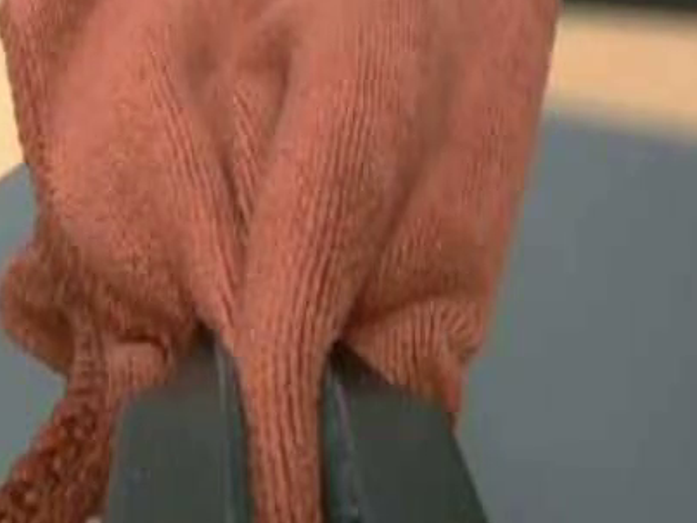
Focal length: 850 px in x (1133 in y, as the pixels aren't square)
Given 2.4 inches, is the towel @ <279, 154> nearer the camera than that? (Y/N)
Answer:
N.
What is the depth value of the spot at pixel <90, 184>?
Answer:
The spot at pixel <90, 184> sits about 5.4 inches away.
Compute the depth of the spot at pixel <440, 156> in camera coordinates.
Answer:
Somewhere near 5.9 inches.
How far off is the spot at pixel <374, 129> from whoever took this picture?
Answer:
It's 5.3 inches away.
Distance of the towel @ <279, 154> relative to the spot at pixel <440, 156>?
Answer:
roughly 1.3 inches
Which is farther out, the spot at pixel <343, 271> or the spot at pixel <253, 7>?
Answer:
The more distant is the spot at pixel <253, 7>.
